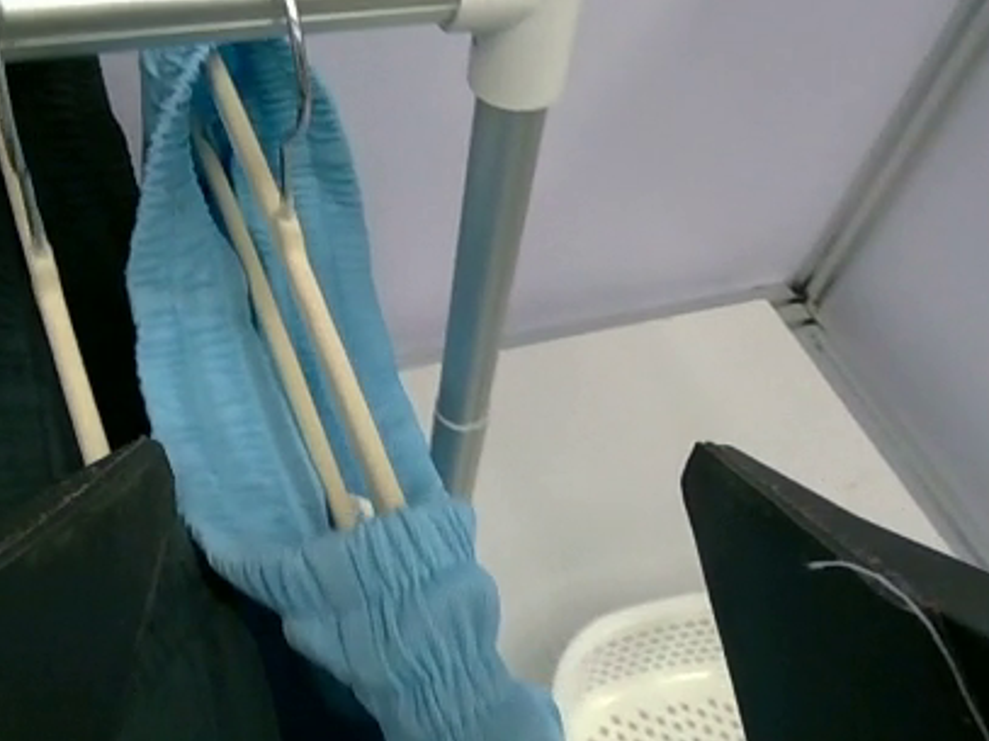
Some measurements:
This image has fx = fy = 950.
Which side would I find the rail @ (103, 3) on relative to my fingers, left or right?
Left.
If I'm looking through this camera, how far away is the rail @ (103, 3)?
186 mm.
